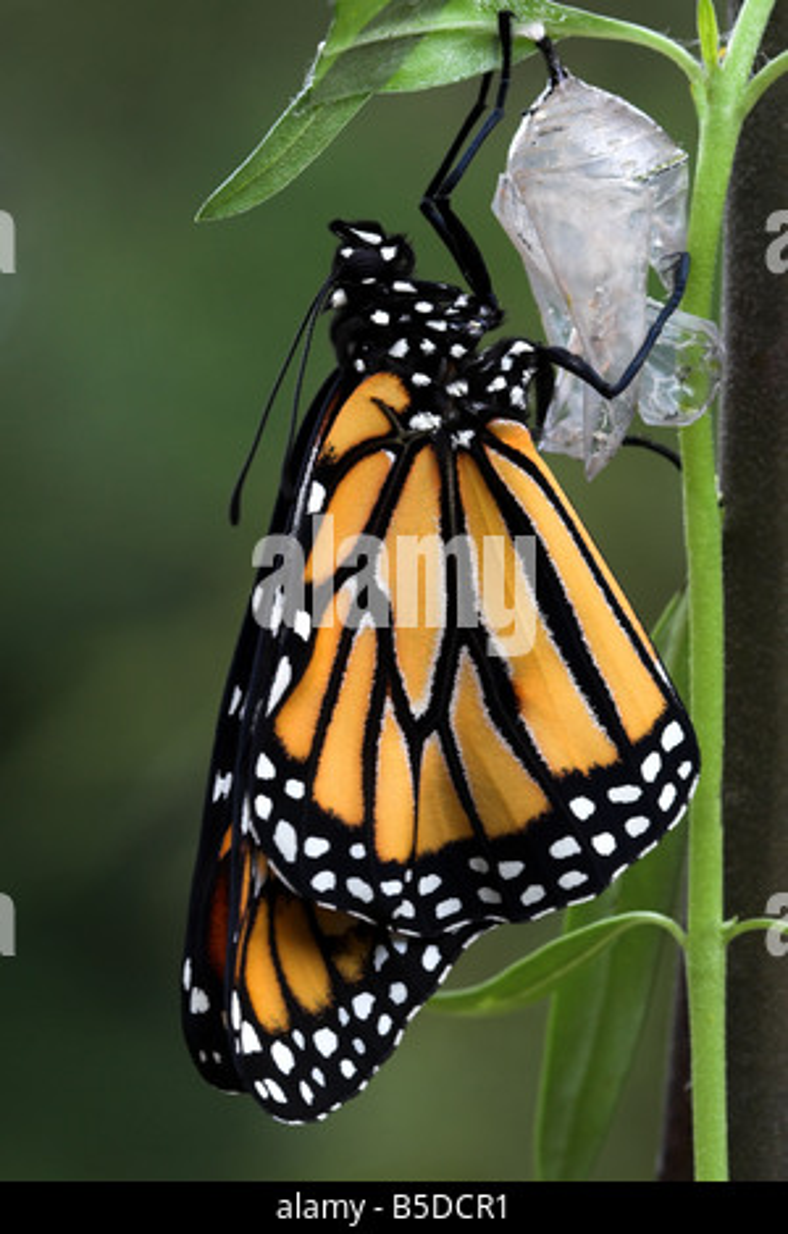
What's the range from the camera to the transparent pupa shell? roughly 16.6 cm
Camera distance of the monarch butterfly? roughly 18.4 cm
So how far away from us is the green leaf at (605,991) in this picture? roughly 19.1 cm
What's the distance from my viewpoint to point (573,303)? roughly 16.7 cm
